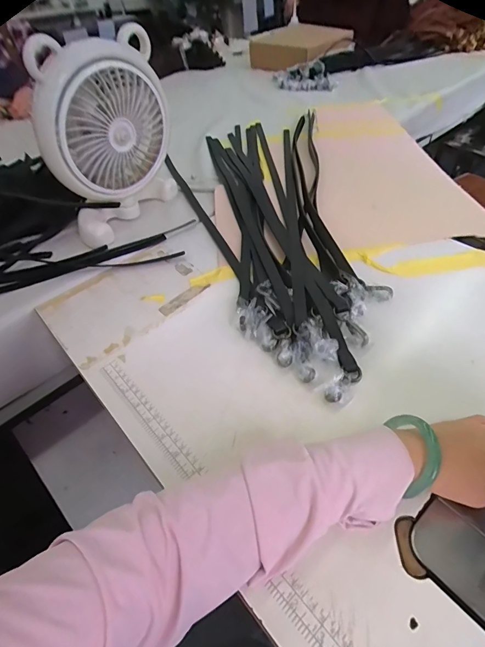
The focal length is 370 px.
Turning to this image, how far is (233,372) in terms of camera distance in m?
0.428

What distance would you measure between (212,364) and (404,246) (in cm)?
34.6

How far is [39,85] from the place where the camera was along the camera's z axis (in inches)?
20.41

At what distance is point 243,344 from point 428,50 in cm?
164.9

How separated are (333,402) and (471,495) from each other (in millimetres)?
136

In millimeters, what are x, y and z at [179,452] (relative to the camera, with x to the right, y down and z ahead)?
(-62, 127, 366)

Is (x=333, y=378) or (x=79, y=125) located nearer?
(x=333, y=378)

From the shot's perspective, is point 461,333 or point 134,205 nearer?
point 461,333

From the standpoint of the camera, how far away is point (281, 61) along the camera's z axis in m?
1.376

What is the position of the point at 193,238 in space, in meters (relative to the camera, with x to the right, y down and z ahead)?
(-0.081, -0.140, 0.615)

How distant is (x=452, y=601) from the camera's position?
27.2 centimetres

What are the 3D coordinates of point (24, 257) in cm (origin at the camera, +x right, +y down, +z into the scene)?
(-36.5, -11.0, 62.5)

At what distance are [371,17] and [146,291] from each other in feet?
5.547

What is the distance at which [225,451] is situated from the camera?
14.31 inches

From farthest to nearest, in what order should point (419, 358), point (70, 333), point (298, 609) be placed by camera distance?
point (70, 333), point (419, 358), point (298, 609)

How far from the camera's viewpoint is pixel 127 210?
0.680 m

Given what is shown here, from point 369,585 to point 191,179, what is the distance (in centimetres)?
74.1

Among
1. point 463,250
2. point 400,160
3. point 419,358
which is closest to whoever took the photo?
point 419,358

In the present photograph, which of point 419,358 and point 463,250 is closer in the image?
point 419,358

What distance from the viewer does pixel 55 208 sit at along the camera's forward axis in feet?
2.234

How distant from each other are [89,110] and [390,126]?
702 millimetres

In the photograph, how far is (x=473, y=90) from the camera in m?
1.183

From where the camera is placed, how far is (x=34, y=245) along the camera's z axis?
65.2 cm
